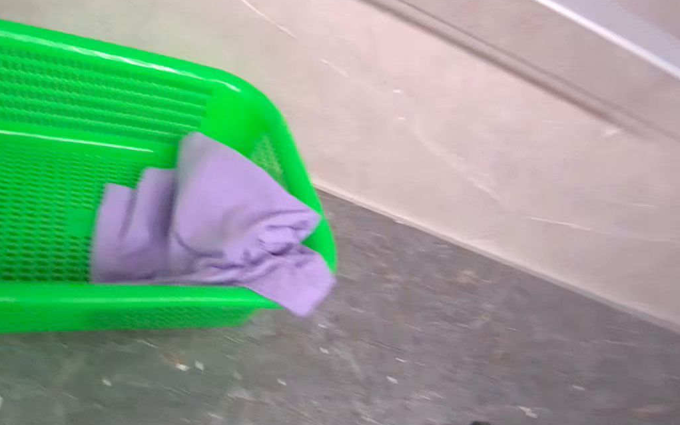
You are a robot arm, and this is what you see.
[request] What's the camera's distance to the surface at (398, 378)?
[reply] approx. 45.1 centimetres
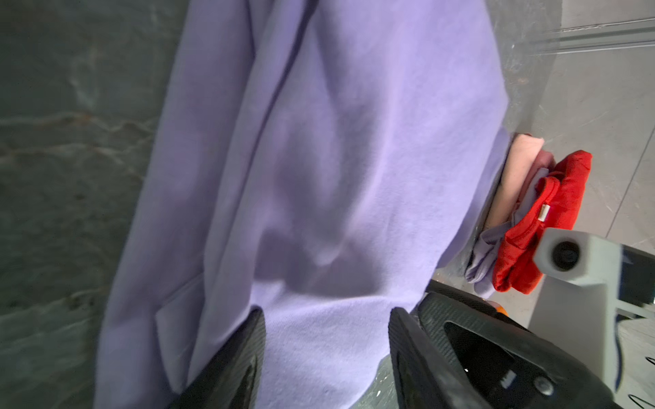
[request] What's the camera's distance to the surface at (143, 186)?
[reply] approx. 6.2 centimetres
